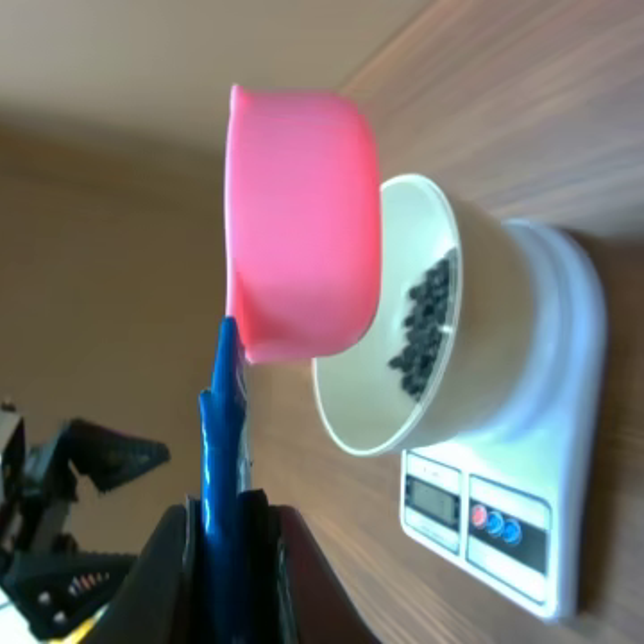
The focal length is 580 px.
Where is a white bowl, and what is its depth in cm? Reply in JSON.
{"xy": [376, 421], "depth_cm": 38.1}
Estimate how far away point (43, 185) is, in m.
1.04
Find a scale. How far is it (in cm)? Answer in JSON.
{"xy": [491, 507], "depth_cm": 34.0}
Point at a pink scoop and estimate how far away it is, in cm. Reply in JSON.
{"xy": [301, 203], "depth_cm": 12.5}
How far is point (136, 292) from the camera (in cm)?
107.1
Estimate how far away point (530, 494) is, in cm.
30.9
